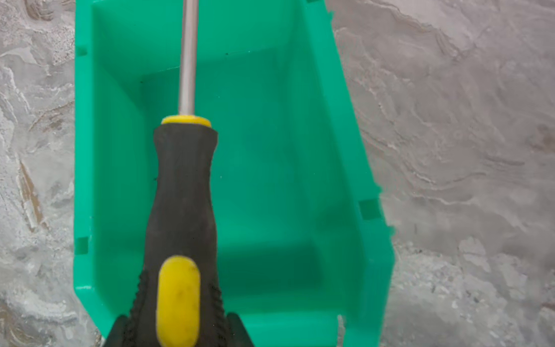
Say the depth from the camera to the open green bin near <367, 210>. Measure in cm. 14.0 centimeters
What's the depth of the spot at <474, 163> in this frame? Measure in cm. 22.7 centimeters
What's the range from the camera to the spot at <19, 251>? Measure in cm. 19.6 centimeters
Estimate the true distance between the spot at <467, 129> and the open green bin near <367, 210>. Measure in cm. 12.1 centimeters
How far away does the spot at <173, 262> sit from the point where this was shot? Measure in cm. 7.8 centimeters
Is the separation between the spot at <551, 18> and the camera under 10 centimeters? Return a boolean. false
